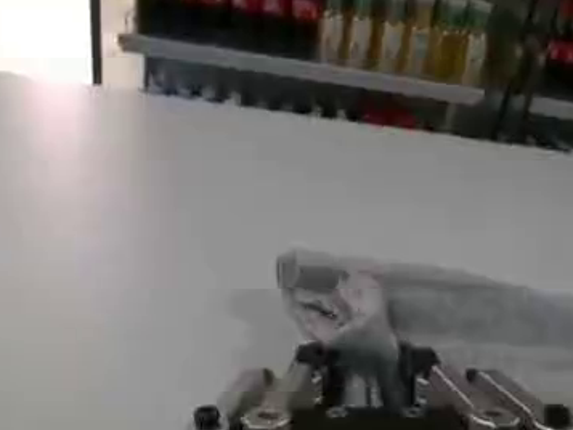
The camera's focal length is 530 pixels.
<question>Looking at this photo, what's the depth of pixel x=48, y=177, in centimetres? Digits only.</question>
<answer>31.4</answer>
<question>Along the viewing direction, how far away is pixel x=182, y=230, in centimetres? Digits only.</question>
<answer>27.9</answer>
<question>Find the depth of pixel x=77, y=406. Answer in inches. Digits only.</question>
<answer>6.9</answer>
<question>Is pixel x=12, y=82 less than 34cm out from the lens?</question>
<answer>no</answer>
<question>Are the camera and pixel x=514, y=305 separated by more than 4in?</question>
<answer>yes</answer>
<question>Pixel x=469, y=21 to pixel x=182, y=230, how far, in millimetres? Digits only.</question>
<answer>1053</answer>
